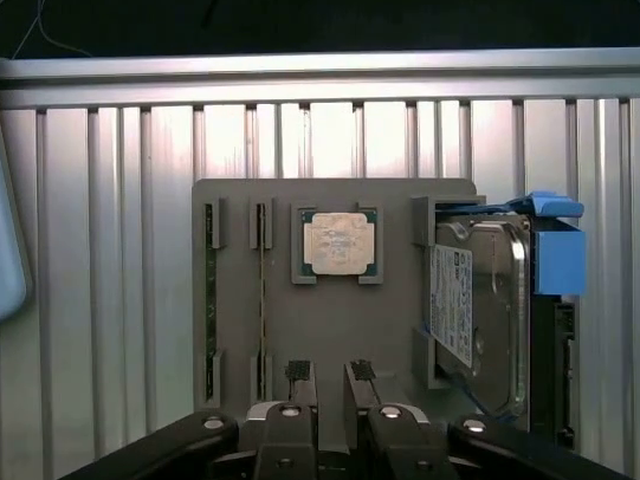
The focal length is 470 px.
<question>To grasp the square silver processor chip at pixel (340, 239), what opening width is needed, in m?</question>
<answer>0.048 m</answer>
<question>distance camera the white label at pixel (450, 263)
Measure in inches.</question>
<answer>10.8 in</answer>
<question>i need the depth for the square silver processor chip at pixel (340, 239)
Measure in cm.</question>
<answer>32.3 cm</answer>
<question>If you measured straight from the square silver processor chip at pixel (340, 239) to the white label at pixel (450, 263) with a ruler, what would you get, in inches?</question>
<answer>3.1 in</answer>
